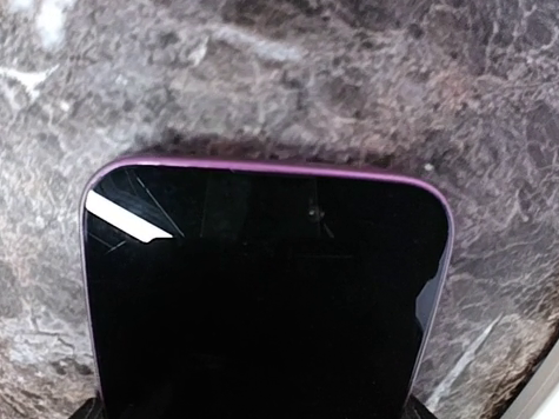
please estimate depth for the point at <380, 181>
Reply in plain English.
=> It's roughly 7.5 cm from the lens.
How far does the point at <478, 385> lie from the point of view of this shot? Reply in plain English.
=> It's roughly 9.9 cm from the lens.
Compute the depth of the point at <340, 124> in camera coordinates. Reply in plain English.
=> About 7.6 cm from the camera.
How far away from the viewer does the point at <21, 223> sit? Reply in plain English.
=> It's about 7.5 cm away.
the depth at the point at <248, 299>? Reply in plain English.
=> Around 7.8 cm.
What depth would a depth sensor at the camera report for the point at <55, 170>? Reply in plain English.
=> About 7.3 cm.
